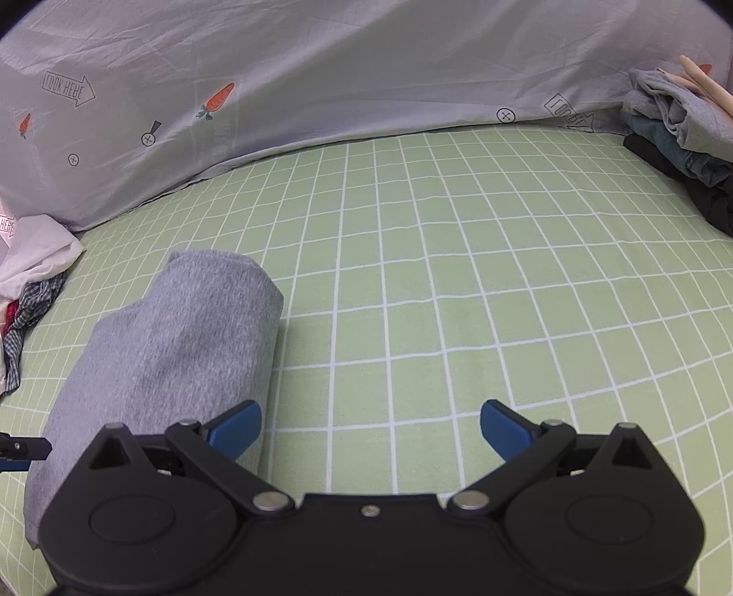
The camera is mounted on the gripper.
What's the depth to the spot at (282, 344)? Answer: Around 25.4 cm.
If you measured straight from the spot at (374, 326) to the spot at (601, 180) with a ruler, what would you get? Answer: Around 35.2 cm.
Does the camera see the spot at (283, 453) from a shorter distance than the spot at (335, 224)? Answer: Yes.
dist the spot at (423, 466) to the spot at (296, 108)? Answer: Around 50.5 cm.
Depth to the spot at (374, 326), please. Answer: Around 25.2 cm.
